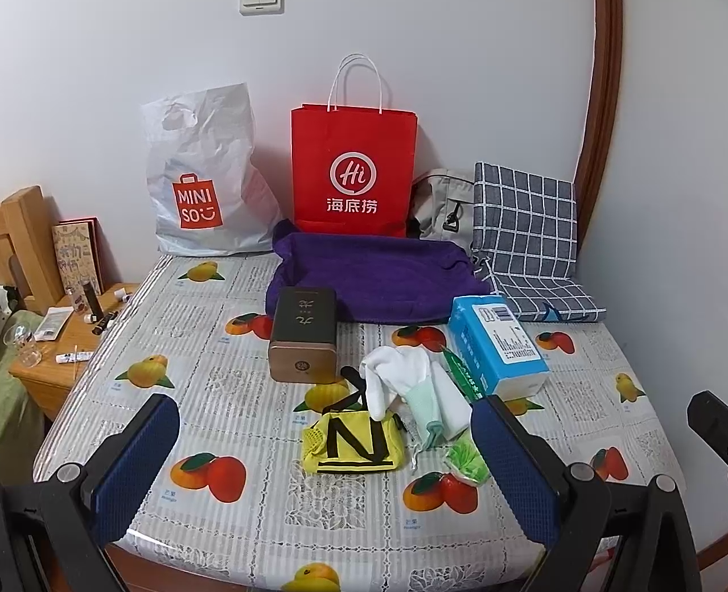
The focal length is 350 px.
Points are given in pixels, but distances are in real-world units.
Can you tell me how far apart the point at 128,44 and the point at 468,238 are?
2.829 ft

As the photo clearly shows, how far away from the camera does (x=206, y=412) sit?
1.204ft

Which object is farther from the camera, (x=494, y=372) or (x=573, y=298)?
(x=573, y=298)

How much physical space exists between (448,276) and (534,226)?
217 mm

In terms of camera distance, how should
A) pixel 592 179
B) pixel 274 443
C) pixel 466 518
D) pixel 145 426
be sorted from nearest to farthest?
pixel 145 426, pixel 466 518, pixel 274 443, pixel 592 179

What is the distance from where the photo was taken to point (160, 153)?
19.20 inches

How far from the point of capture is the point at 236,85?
444mm

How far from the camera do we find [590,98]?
0.644 metres

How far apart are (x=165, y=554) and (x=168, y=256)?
1.828 feet

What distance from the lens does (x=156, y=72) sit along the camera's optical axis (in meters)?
0.541

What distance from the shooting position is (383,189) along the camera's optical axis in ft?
2.109

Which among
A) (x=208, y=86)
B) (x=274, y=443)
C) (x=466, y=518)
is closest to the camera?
(x=466, y=518)

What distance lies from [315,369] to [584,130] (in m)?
0.868

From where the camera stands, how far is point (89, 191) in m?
0.667

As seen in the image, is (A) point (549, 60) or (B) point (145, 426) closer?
(B) point (145, 426)

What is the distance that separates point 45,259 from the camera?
25.79 inches

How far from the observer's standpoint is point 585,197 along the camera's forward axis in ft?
2.495

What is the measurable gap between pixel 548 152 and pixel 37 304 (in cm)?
146.6

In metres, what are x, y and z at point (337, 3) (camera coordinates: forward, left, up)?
(0.516, 0.032, 0.585)

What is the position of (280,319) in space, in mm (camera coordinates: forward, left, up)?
(424, 103, -29)

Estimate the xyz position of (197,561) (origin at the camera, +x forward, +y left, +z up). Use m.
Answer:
(0.228, 0.147, -0.250)

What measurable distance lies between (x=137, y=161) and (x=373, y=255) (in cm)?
59.5

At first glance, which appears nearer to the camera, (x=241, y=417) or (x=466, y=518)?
(x=466, y=518)
